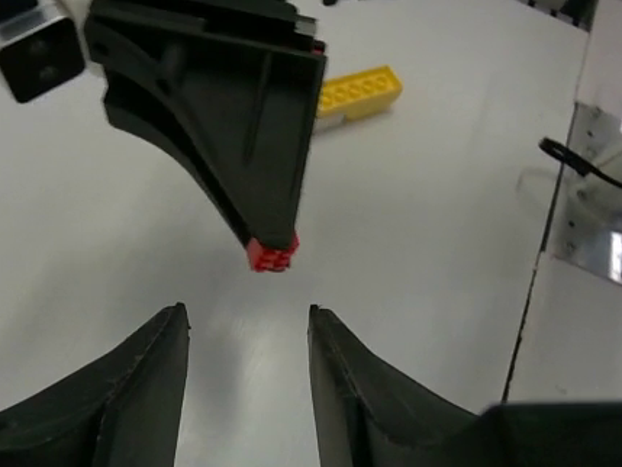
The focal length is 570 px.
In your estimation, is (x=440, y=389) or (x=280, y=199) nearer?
(x=280, y=199)

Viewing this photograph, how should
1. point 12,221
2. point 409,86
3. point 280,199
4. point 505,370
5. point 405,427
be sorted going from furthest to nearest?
point 409,86 → point 505,370 → point 12,221 → point 280,199 → point 405,427

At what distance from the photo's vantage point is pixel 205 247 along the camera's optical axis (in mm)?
473

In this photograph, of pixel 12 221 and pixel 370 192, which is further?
pixel 370 192

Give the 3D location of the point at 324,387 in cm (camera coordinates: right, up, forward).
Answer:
(0.2, -2.9, 10.5)

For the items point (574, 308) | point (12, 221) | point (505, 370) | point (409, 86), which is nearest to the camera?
point (12, 221)

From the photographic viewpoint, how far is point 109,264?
1.470 feet

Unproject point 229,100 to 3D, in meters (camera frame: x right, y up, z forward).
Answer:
(-0.033, 0.054, 0.230)

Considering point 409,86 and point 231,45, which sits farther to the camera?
point 409,86

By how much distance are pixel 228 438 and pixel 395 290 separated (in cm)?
18.5

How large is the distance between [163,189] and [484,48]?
40.0 centimetres

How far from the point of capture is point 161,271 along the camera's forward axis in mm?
455

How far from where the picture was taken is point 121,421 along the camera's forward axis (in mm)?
81

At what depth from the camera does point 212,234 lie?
0.480 meters

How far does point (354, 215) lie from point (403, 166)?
7.9cm

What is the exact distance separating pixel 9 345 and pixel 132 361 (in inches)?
14.27

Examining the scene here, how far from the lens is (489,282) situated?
513mm

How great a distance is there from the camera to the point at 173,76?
223 mm

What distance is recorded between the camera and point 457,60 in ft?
2.090

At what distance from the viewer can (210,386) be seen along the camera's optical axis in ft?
1.381

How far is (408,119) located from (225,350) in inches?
11.85

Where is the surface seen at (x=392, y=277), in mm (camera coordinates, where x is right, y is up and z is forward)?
(69, -38, 496)

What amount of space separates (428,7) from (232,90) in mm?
508
